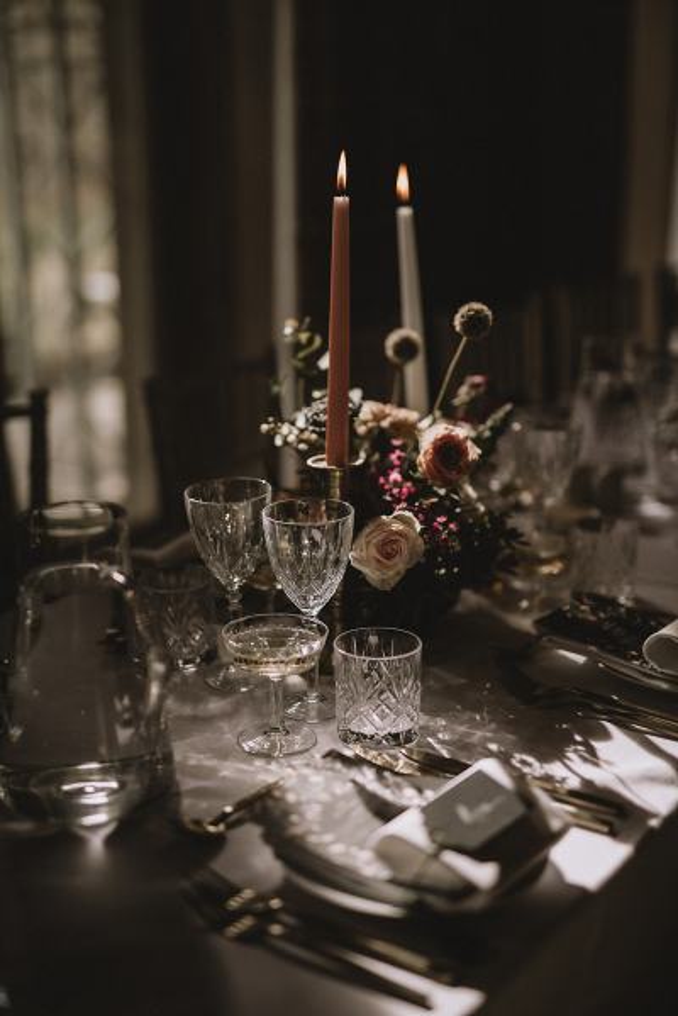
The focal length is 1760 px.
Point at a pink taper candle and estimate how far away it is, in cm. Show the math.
Location: (339, 329)
Endpoints: (336, 465), (343, 153)
Apparent size = √((343 − 336)² + (465 − 153)²) = 312 px
True size ≈ 25.8 cm
Depth = focal length × true size / apparent size = 1760 × 25.8 / 312 = 145.5 cm
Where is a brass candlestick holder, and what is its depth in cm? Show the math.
Location: (334, 492)
Endpoints: (329, 672), (334, 467)
Apparent size = √((334 − 329)² + (672 − 467)²) = 205 px
True size ≈ 17.7 cm
Depth = focal length × true size / apparent size = 1760 × 17.7 / 205 = 152.0 cm
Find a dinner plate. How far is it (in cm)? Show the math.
Location: (343, 848)
Endpoints: (275, 791), (478, 909)
Apparent size = √((478 − 275)² + (909 − 791)²) = 235 px
True size ≈ 17.6 cm
Depth = focal length × true size / apparent size = 1760 × 17.6 / 235 = 131.8 cm
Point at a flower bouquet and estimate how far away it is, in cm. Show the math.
Location: (411, 480)
Endpoints: (387, 338), (434, 619)
Apparent size = √((434 − 387)² + (619 − 338)²) = 285 px
True size ≈ 26.1 cm
Depth = focal length × true size / apparent size = 1760 × 26.1 / 285 = 161.2 cm
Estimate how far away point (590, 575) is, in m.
1.750
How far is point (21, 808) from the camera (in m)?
1.347
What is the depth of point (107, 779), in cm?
135.4
